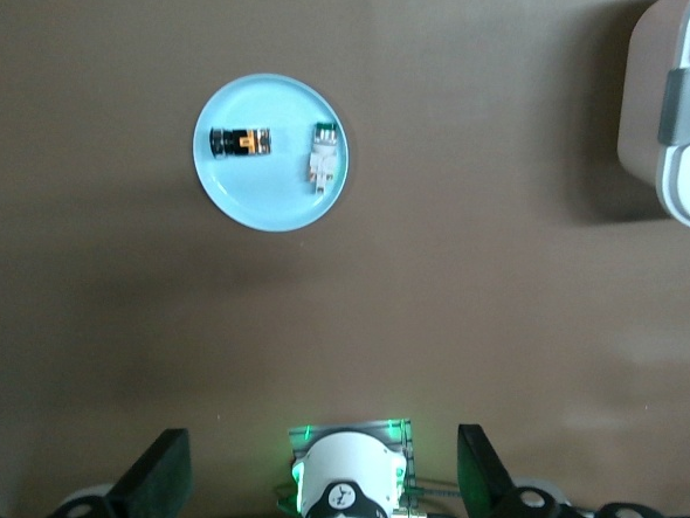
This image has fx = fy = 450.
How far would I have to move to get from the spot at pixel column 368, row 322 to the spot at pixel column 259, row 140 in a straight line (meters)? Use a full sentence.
The distance of the spot at pixel column 368, row 322 from the spot at pixel column 259, row 140 is about 0.287 metres.
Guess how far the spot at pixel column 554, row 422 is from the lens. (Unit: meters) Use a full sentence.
Relative to the camera, the spot at pixel column 554, row 422 sits at a depth of 0.705 metres.
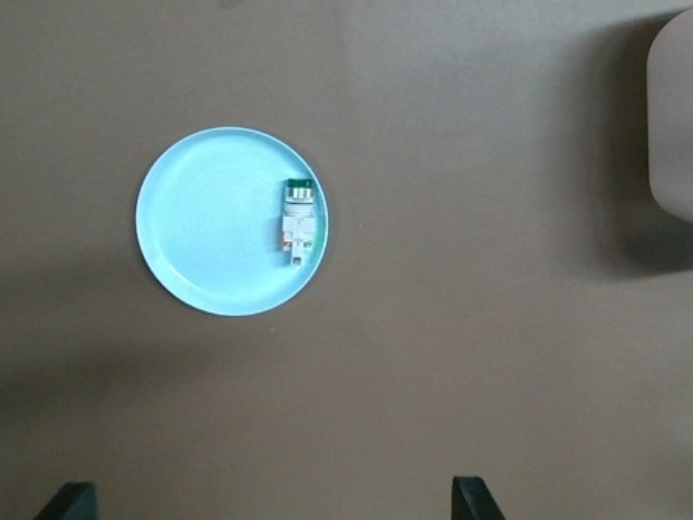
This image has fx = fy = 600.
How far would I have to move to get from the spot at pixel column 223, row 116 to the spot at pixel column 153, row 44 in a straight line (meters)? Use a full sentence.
The distance of the spot at pixel column 223, row 116 from the spot at pixel column 153, row 44 is about 0.090 metres.
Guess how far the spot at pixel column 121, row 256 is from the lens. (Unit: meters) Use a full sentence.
Relative to the camera, the spot at pixel column 121, row 256 sits at a depth of 0.586 metres.
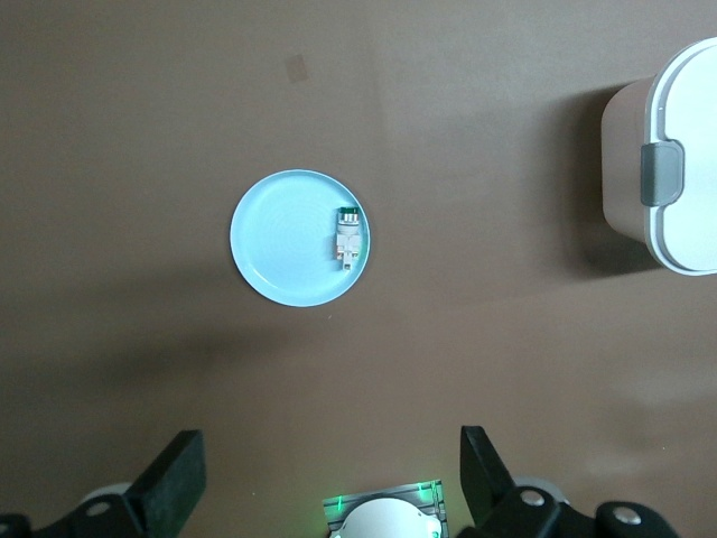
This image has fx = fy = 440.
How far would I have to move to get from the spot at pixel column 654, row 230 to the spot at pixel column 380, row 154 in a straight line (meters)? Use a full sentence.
The distance of the spot at pixel column 654, row 230 from the spot at pixel column 380, row 154 is about 0.328 metres.
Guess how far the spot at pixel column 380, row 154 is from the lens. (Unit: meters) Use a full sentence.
Relative to the camera, the spot at pixel column 380, row 154 sits at a depth of 0.568 metres.
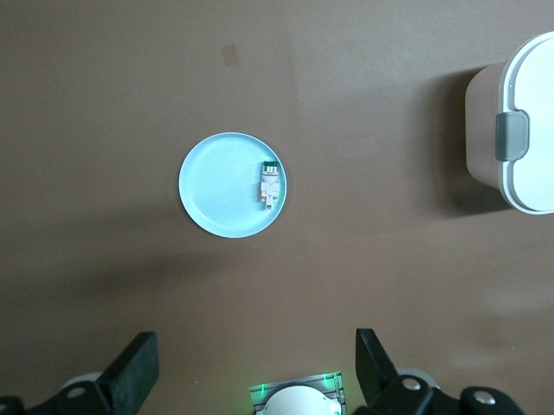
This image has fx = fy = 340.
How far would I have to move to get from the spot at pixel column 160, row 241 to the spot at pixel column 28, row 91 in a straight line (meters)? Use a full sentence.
The distance of the spot at pixel column 160, row 241 from the spot at pixel column 28, row 91 is about 0.322 metres.
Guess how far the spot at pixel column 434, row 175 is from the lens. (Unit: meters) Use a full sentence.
Relative to the camera, the spot at pixel column 434, row 175 sits at a depth of 0.604 metres.
